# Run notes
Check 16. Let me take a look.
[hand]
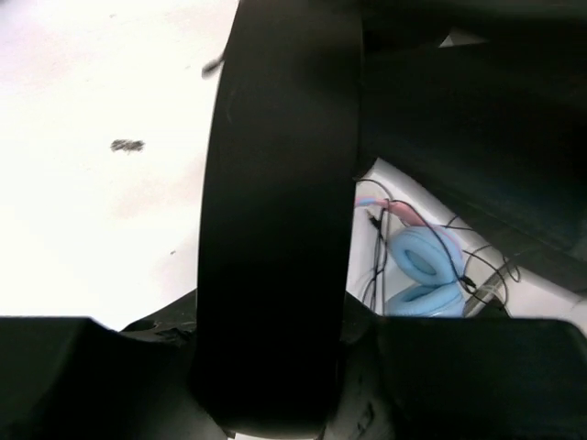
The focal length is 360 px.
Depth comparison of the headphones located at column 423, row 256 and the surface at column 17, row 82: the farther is the headphones located at column 423, row 256.
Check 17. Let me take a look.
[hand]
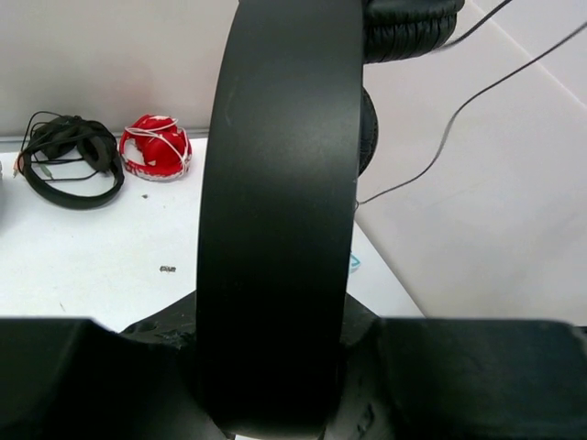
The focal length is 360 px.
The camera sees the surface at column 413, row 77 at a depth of 83 cm.
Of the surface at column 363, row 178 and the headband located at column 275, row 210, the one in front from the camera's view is the headband located at column 275, row 210.
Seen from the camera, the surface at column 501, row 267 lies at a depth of 78 cm.
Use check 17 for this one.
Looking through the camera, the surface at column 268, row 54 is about 7 cm away.
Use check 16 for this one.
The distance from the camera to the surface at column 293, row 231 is 6 cm.
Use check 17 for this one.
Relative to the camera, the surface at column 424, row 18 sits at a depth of 10 cm.
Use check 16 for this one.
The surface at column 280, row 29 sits 7 cm from the camera.
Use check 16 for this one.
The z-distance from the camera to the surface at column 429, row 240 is 42 cm.
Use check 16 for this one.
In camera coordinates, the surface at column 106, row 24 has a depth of 37 cm.
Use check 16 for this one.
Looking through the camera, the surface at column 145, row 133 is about 37 cm away.
